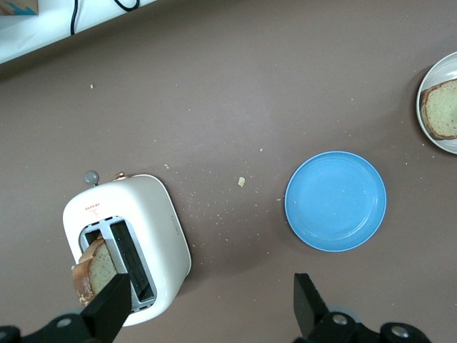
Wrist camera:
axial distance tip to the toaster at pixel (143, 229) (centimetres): 24.5
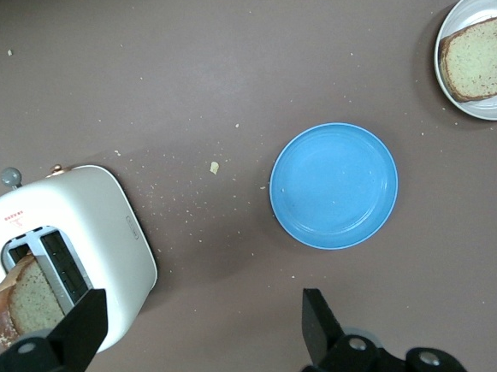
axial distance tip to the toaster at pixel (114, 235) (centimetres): 26.5
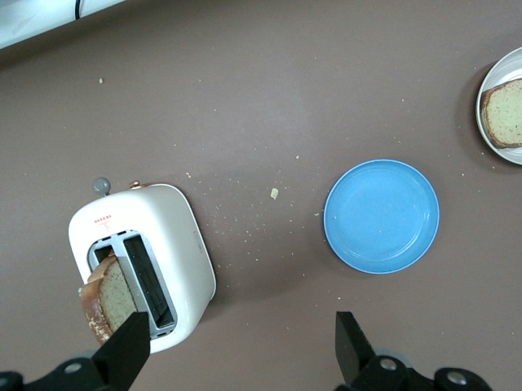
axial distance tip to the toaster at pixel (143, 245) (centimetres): 26.0
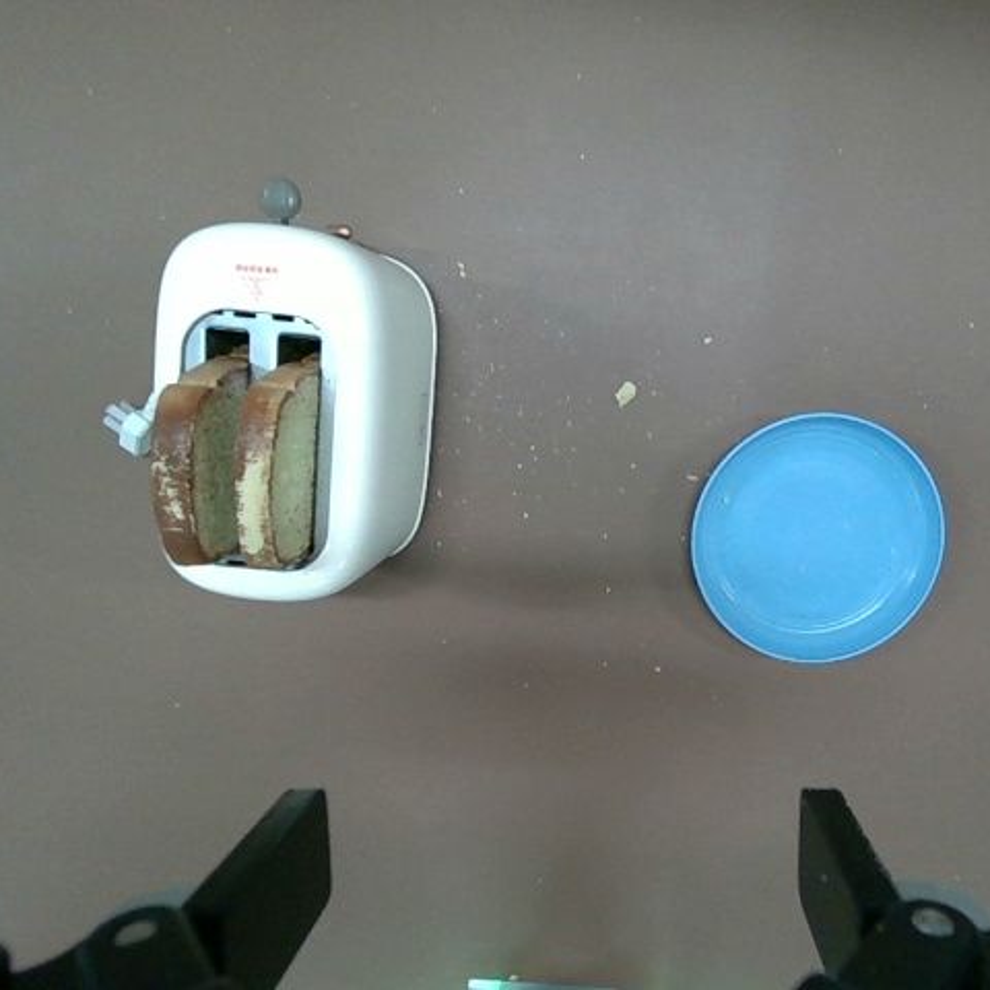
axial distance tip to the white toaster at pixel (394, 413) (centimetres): 35.1
